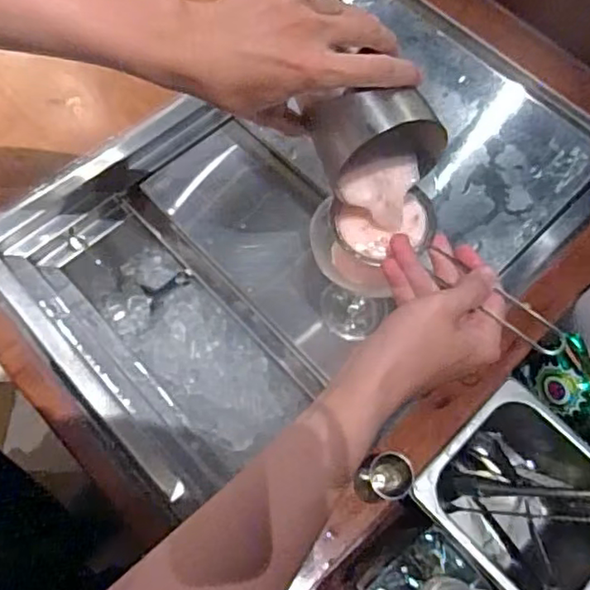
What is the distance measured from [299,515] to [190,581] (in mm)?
67

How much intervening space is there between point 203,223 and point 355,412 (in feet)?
1.23

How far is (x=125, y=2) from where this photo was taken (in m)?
0.36

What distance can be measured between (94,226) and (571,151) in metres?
0.55

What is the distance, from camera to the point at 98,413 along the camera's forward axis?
1.860 ft

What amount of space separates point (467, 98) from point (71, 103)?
47.3cm

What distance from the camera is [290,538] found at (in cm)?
33.9

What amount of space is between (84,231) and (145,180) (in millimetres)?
89

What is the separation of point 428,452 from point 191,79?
39.1 cm

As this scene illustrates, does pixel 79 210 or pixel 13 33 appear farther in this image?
pixel 79 210

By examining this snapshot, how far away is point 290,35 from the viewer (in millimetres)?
362

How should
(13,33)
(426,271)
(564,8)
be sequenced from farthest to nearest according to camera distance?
(564,8) → (426,271) → (13,33)

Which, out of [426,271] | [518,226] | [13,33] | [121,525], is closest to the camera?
[13,33]

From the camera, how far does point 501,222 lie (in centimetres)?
64.9

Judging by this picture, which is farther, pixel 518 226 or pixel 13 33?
pixel 518 226

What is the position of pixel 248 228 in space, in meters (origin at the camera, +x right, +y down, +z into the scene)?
(-0.052, -0.075, 0.673)

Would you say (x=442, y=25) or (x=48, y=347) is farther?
(x=442, y=25)

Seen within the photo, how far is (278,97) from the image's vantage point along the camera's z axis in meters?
0.39

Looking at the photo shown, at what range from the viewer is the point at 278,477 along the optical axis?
35.7cm

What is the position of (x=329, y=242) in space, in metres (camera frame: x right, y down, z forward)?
(0.029, -0.044, 0.502)

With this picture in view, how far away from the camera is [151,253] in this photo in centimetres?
76.8

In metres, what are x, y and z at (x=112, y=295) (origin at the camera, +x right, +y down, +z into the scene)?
(-0.237, 0.000, 0.780)

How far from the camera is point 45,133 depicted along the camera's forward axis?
0.69m
